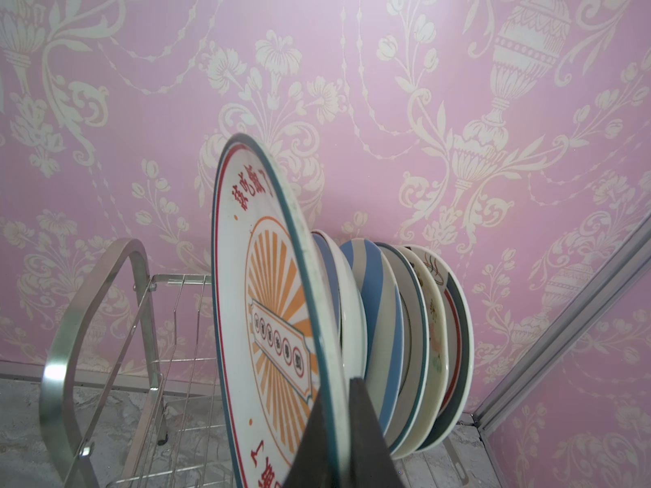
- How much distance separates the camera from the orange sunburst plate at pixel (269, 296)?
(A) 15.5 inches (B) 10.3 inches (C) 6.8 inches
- C
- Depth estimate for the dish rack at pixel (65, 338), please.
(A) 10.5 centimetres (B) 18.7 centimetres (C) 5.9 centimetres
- B
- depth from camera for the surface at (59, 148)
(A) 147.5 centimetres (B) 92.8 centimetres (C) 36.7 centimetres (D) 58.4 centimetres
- C
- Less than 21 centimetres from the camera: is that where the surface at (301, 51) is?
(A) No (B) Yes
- A
